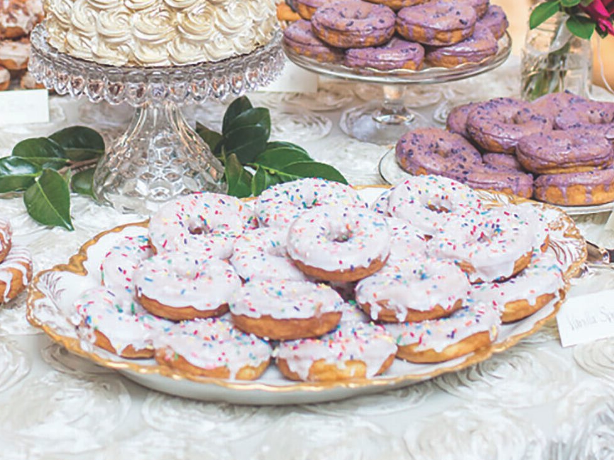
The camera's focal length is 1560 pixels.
From where this photo was taken, how far away is the glass vase?
[A] 1.8 m
[B] 0.9 m
[C] 0.4 m
Answer:
[A]
From where this photo was taken, how far away is the glass cake stand at (155,116)?
[A] 1.6 m
[B] 7.6 m
[C] 4.5 m
[D] 2.7 m
Answer:
[A]
From where this photo was taken, how far away is the sprinkle donut at (339,354)?
[A] 1.2 m
[B] 0.6 m
Answer:
[A]
From where this photo was taken, how far away is the purple frosted donut at (434,151)?
[A] 0.2 m
[B] 0.8 m
[C] 0.4 m
[D] 1.6 m
Answer:
[D]
From where this photo was taken, how far away is the magnolia leaf sprig at (258,151)?
[A] 1.6 m
[B] 0.9 m
Answer:
[A]
From where this photo was taken, how far away is point (477,391)?
[A] 0.9 m
[B] 2.6 m
[C] 1.3 m
[D] 1.8 m
Answer:
[C]
How much greater is the camera distance to point (296,167) than to point (291,190)?
[A] 0.3 m
[B] 0.1 m
[C] 0.2 m
Answer:
[C]
What's the depth to point (306,421)?
[A] 2.1 m
[B] 1.2 m
Answer:
[B]
